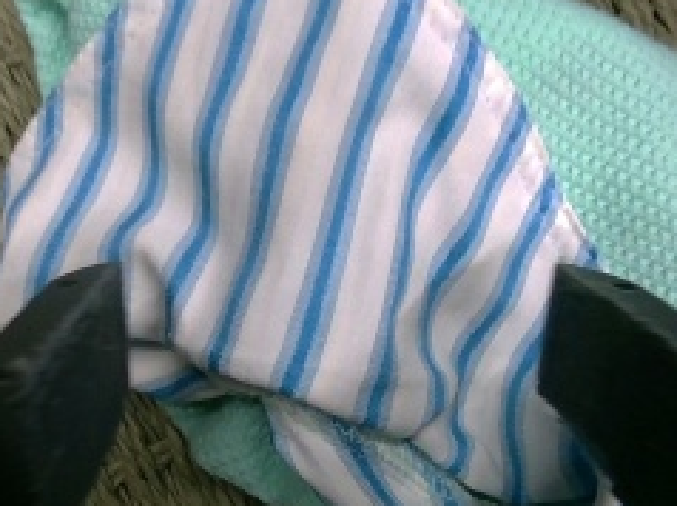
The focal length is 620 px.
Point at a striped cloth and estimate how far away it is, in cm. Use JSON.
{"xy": [280, 149], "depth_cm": 10.7}
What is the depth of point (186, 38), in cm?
11.0
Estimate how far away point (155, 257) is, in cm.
10.8
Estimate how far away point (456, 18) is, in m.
0.104
